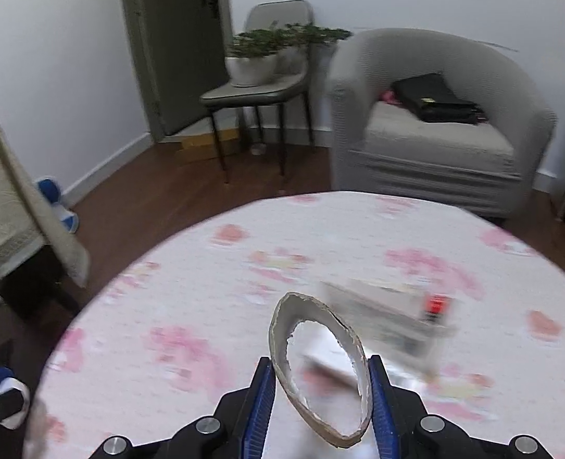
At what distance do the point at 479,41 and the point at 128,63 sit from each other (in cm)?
210.0

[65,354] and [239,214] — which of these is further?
[239,214]

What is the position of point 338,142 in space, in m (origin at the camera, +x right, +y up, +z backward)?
(0.166, 0.273, -0.960)

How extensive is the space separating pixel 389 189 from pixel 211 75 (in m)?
2.194

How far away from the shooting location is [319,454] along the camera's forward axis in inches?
5.52

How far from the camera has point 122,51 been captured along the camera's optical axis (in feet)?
5.799

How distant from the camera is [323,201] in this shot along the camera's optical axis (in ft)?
1.073

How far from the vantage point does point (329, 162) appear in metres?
1.534

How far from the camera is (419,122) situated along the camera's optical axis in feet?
3.087

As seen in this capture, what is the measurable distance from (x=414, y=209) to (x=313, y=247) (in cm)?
11.5

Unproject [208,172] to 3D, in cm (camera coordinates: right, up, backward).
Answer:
(-39.1, 30.8, -165.1)

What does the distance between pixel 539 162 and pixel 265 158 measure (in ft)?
4.203

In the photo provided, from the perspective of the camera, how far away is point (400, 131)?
2.908 ft

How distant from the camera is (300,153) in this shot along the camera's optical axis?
1.657 m

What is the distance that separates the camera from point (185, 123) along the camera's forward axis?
2.441 meters

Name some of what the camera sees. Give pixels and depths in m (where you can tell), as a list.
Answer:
- armchair (434, 122): 0.945 m
- torn cardboard ring (320, 377)
- box (387, 321): 0.158 m

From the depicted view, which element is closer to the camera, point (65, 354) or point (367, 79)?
point (65, 354)

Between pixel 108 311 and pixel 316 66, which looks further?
pixel 316 66
